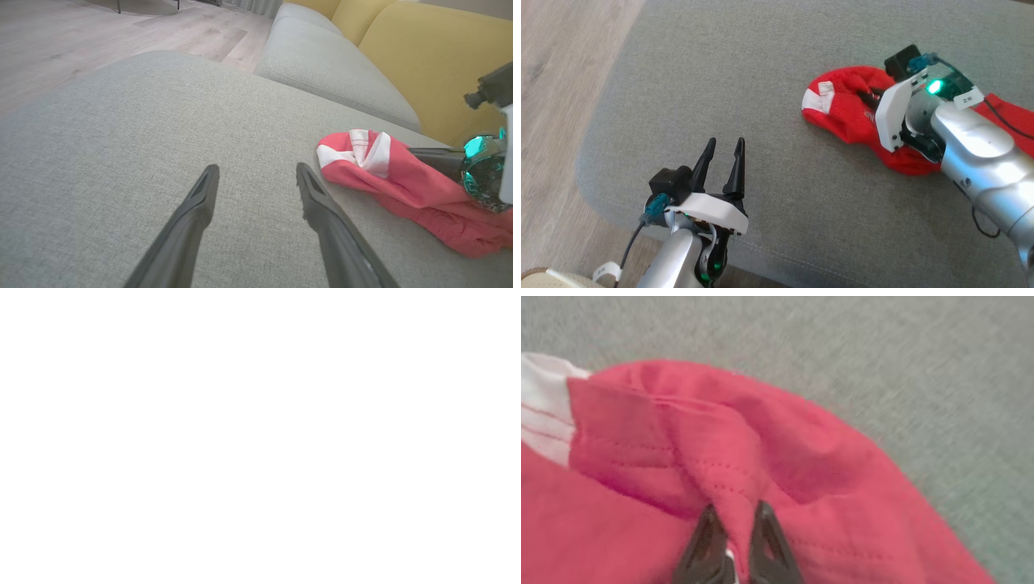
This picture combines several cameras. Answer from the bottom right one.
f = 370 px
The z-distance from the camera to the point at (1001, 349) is 155 mm.
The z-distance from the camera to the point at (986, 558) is 113 mm.
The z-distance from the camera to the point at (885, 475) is 114 mm.
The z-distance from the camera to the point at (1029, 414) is 139 mm.
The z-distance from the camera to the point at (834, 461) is 114 mm.
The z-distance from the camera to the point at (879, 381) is 145 mm.
